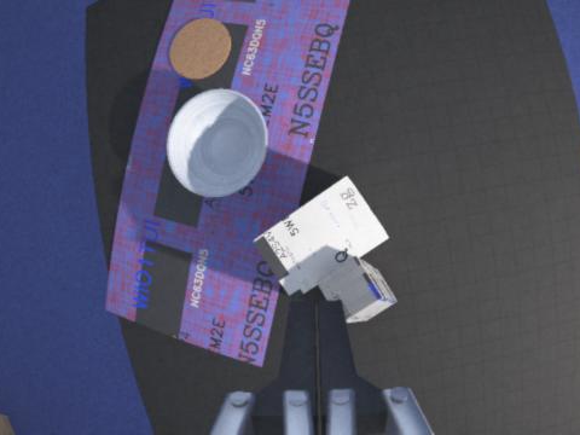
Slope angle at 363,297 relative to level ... 19°
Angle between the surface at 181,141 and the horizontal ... 60°
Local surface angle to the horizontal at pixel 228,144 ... 0°
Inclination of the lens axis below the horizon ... 79°
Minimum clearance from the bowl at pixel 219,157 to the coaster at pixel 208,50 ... 6.5cm
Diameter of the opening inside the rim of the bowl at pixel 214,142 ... 12.8cm
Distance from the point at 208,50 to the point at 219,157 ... 15.9cm
